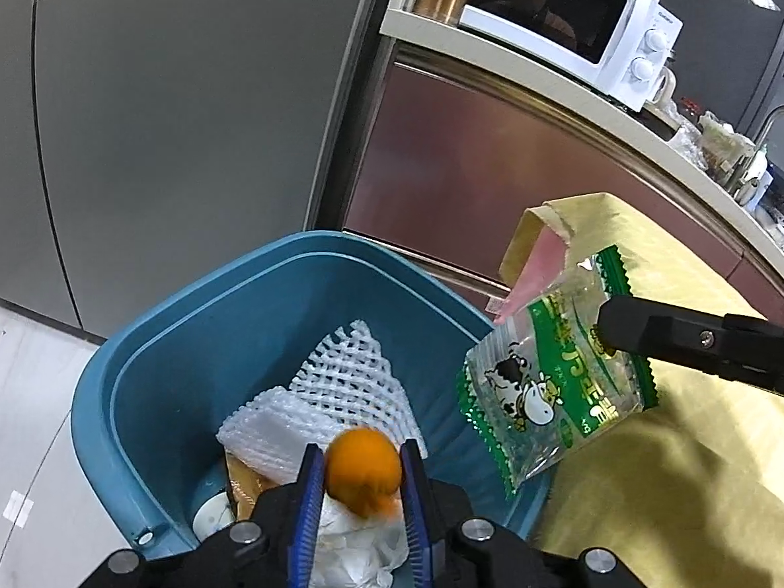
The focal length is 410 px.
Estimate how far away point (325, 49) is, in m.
0.366
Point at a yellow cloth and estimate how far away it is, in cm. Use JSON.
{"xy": [687, 452], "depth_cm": 12.7}
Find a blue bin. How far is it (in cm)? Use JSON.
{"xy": [125, 386], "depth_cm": 15.5}
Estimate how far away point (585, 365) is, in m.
0.104
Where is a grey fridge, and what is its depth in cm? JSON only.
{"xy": [158, 121], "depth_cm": 44.5}
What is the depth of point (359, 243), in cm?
23.4
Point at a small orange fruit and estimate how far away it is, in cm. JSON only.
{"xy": [362, 472], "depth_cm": 10.8}
